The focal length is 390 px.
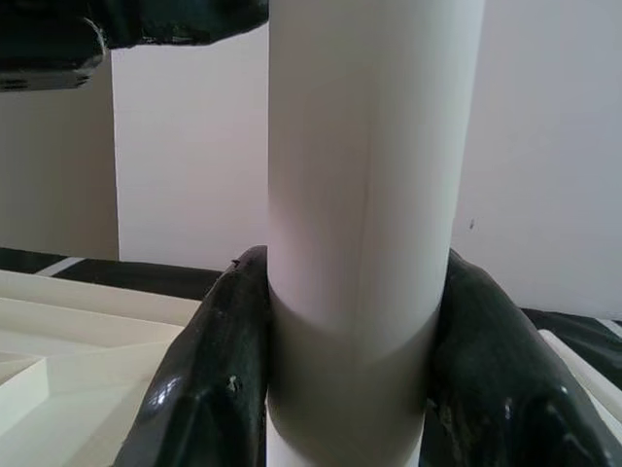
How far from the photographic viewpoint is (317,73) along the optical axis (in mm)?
60

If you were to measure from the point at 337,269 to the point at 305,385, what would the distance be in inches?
0.96

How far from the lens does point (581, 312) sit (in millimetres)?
513

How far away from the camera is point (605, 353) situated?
0.462 meters

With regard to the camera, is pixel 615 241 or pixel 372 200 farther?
pixel 615 241

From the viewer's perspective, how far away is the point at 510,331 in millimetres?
61

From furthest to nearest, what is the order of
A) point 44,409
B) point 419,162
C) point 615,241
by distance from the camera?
point 615,241, point 44,409, point 419,162

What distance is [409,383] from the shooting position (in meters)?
0.070

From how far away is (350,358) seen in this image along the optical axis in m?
0.066

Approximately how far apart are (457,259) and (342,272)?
0.094 feet

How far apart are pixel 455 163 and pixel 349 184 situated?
0.062ft

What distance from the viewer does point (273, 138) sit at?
0.068 m

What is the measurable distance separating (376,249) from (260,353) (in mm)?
26

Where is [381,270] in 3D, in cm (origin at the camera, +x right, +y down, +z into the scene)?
(1.1, 0.7, 6.2)

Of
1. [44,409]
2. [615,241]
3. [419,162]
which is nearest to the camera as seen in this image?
[419,162]

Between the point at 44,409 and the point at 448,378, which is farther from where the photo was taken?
the point at 44,409

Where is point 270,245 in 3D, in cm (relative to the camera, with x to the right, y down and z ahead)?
(-0.7, 0.3, 7.2)

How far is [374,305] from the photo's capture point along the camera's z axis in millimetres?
63

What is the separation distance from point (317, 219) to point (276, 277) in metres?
0.015

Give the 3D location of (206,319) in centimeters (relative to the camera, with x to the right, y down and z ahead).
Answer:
(-1.7, 1.5, 6.4)

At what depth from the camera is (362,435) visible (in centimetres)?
7.1

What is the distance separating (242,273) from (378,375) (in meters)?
0.031
